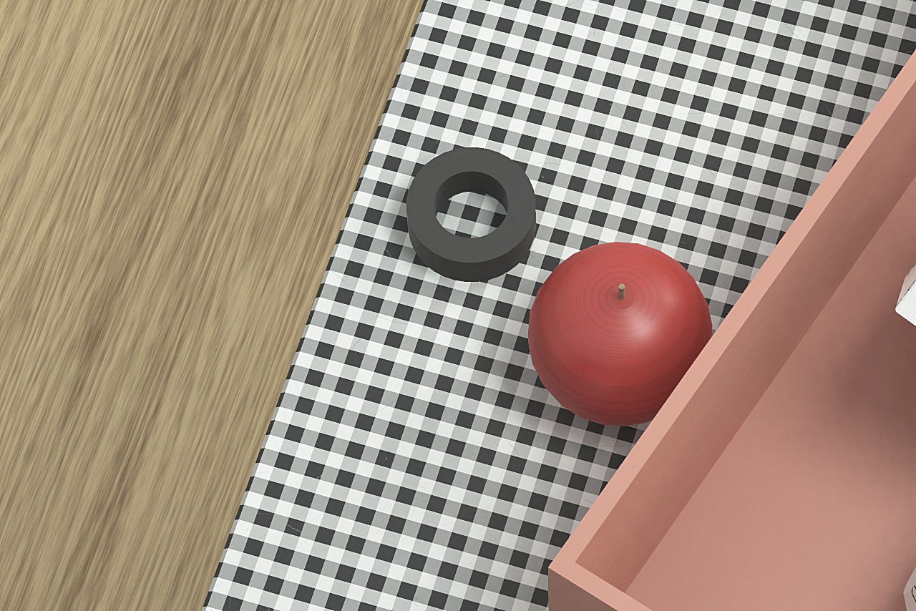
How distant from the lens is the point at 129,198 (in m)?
2.181

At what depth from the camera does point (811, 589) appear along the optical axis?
1.412 m

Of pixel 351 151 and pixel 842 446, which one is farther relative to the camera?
pixel 351 151

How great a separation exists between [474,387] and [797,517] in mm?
147

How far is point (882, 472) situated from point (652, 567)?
0.344 ft

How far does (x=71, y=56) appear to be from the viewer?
2226 mm

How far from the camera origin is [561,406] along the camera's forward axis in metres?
1.453

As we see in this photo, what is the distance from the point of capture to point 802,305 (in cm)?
142.2

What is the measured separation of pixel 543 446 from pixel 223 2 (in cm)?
85.5

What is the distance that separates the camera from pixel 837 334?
4.792 feet

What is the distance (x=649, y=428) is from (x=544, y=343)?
0.103 metres

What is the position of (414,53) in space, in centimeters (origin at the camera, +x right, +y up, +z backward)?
(-1.9, 11.2, -152.8)

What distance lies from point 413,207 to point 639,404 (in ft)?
0.465

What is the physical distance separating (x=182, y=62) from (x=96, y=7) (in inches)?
2.79

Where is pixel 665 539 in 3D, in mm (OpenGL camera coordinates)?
(86, -97, -1423)

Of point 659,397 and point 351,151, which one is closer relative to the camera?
point 659,397

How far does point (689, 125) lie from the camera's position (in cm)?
150.9

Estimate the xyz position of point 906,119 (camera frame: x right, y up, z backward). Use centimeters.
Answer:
(18.2, 7.6, -140.5)

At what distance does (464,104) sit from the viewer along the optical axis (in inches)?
59.69

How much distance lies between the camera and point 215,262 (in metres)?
2.160
